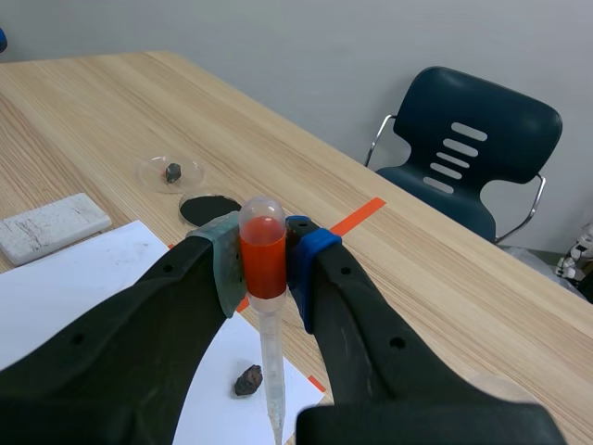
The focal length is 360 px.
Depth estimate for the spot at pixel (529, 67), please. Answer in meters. Looking through the camera, the spot at pixel (529, 67) is about 1.118 meters away.
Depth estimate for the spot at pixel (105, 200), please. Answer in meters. Looking through the camera, the spot at pixel (105, 200) is about 0.465 meters away.
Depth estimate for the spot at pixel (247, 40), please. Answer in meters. Looking through the camera, the spot at pixel (247, 40) is about 1.122 meters away.
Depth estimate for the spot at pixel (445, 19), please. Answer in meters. Looking through the camera, the spot at pixel (445, 19) is about 1.050 meters away.
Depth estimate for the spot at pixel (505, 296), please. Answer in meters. Looking through the camera, the spot at pixel (505, 296) is about 0.497 meters away.
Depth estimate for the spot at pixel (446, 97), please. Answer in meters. Looking through the camera, the spot at pixel (446, 97) is about 1.087 meters away.
